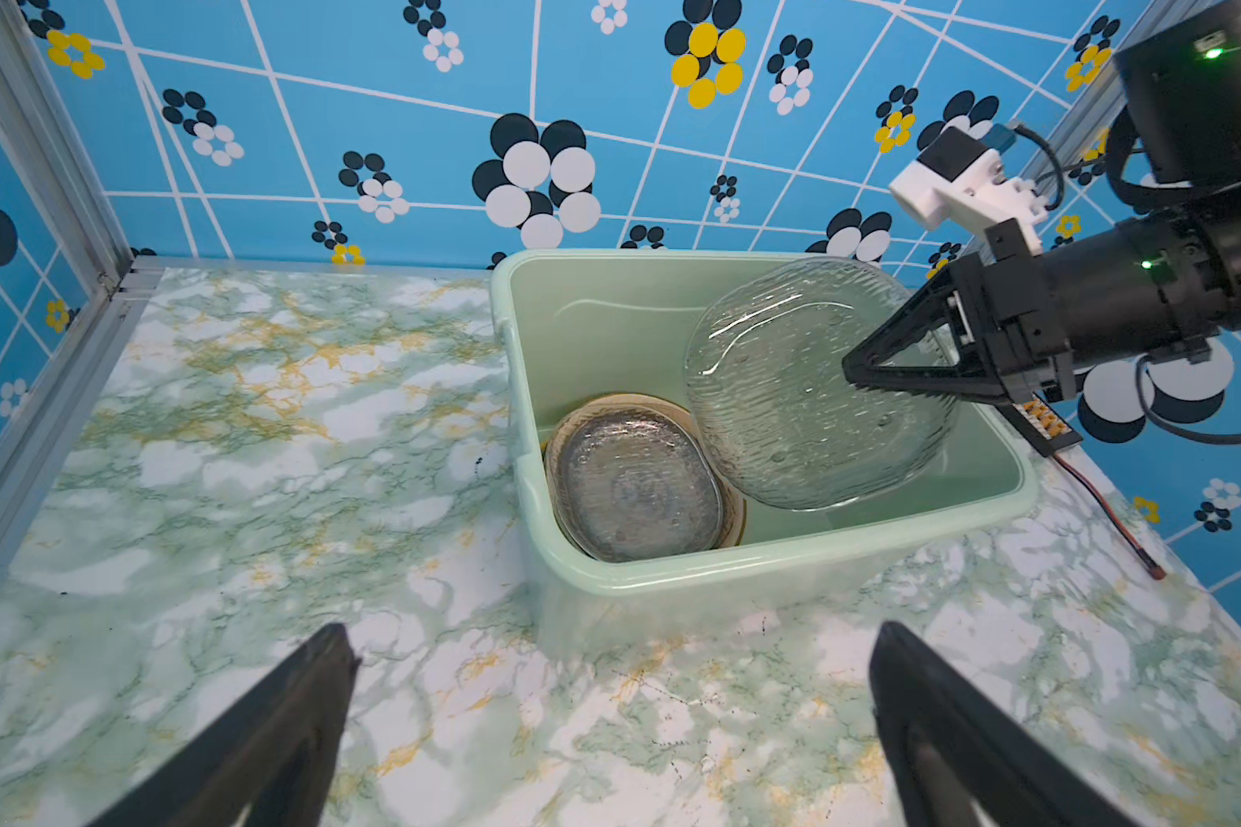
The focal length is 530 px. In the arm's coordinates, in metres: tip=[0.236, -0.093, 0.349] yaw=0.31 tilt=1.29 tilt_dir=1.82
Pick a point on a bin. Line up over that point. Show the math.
Bin: at (761, 574)
Where the gripper would land: below the image
Error right in the image: about 0.119 m
Error up in the image: about 0.093 m
Image right, in the arm's axes = (cos(yaw), sin(yaw)) = (cos(0.31), sin(0.31)) = (0.952, 0.305)
Image up, in the arm's axes = (-sin(yaw), cos(yaw)) = (-0.305, 0.952)
Move = error right * image right + error up * image up = 0.119 * (0.952, 0.305) + 0.093 * (-0.305, 0.952) = (0.085, 0.125) m
New position = tip + move = (0.236, -0.093) + (0.085, 0.125) = (0.321, 0.032) m
Distance to move = sqrt(0.085^2 + 0.125^2) = 0.151 m
Already lined up (within 0.02 m)? 0.151 >= 0.02, so no
